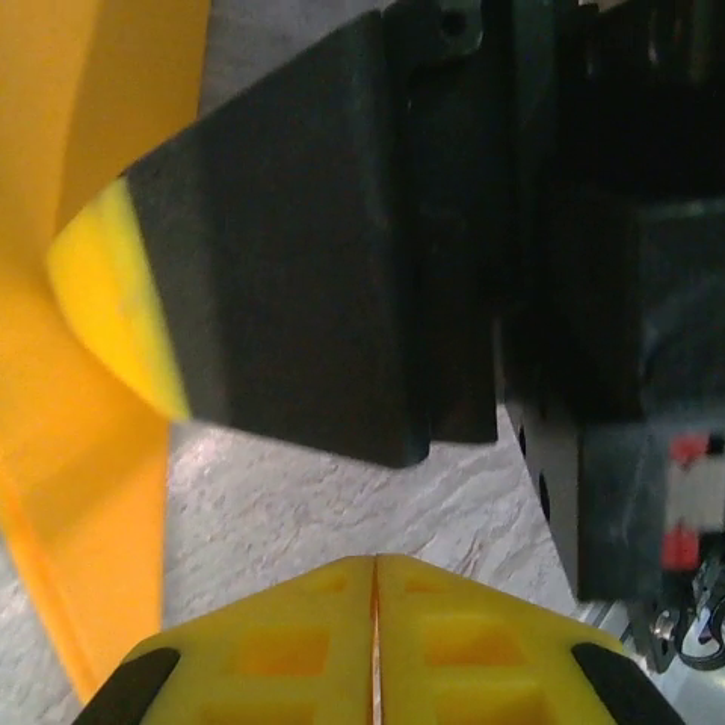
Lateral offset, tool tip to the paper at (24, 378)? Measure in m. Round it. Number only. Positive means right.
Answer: -0.06
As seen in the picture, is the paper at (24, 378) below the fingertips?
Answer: no
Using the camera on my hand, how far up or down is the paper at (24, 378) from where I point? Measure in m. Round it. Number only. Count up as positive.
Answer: +0.02
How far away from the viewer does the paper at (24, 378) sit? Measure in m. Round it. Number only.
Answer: 0.11
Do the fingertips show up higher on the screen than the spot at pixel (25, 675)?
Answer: yes
